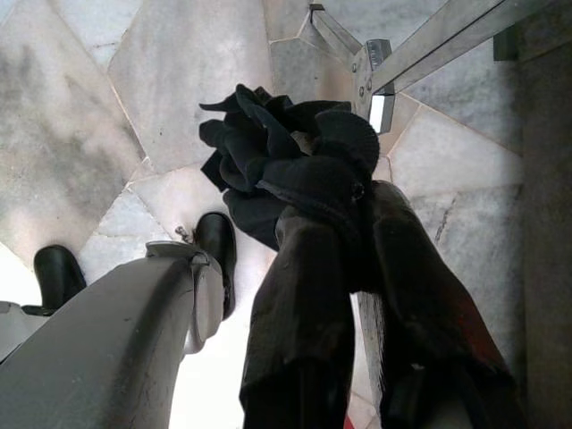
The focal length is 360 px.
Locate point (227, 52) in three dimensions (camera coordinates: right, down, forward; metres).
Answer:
(-0.104, -0.278, 0.636)

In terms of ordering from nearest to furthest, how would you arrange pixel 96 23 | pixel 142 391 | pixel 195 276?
1. pixel 142 391
2. pixel 195 276
3. pixel 96 23

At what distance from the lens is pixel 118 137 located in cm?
63.9

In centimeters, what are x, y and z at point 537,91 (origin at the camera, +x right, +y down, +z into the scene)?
(38.3, -18.0, 54.9)

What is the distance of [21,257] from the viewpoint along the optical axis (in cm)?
64.9

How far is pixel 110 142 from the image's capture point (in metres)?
0.64

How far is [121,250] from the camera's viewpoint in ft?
2.16

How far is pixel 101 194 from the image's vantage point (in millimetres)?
647

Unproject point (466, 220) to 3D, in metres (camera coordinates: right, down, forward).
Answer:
(0.352, 0.020, 0.704)

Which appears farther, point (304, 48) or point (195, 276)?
point (304, 48)

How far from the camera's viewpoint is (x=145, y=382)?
0.467 feet

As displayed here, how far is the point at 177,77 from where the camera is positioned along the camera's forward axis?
0.64m

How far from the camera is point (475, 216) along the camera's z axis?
0.70 m

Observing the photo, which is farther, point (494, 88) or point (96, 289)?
point (494, 88)

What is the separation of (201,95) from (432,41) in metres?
0.52

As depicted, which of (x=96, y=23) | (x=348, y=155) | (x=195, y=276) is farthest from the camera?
(x=96, y=23)

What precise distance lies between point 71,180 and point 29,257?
160 millimetres

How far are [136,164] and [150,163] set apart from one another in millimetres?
25

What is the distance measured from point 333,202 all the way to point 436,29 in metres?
0.16

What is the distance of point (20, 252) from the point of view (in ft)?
2.12

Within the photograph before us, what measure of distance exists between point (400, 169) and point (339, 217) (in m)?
0.65

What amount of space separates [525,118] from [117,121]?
689mm

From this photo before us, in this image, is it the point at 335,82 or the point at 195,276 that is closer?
the point at 195,276
